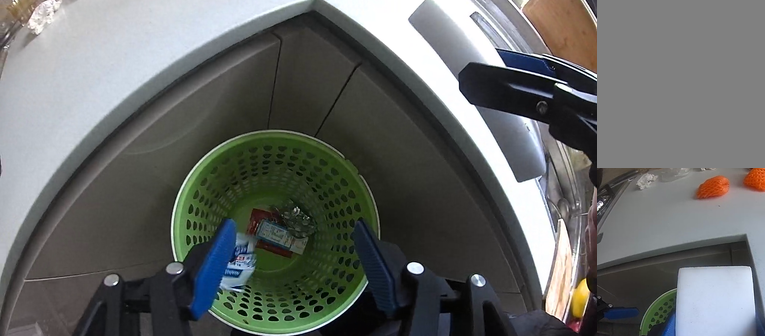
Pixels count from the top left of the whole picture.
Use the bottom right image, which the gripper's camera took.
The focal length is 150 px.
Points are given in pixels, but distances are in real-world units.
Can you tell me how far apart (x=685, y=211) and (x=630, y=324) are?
1.147m

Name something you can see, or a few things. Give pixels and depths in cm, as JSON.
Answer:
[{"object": "white counter", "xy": [763, 223], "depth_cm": 23.6}, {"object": "white foam block", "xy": [716, 298], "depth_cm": 10.3}]

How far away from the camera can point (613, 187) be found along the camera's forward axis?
2.263 feet

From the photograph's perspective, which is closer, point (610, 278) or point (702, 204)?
point (702, 204)

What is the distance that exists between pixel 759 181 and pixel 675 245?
24.2 centimetres

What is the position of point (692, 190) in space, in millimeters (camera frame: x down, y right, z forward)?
(-168, 23, 380)

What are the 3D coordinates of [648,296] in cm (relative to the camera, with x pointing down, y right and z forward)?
(15.1, -12.1, 50.3)

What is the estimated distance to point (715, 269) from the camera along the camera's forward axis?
11.6cm

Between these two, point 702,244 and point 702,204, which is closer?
point 702,244

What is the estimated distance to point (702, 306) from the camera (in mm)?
102

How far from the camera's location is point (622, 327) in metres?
1.138

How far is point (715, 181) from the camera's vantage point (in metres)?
0.298

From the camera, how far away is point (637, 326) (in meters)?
1.094

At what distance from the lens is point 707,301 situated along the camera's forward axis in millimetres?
103

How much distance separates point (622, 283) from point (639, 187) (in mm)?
344

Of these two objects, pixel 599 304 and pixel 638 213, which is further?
pixel 638 213

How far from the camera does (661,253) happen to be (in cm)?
29.3

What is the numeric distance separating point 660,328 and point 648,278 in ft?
1.044
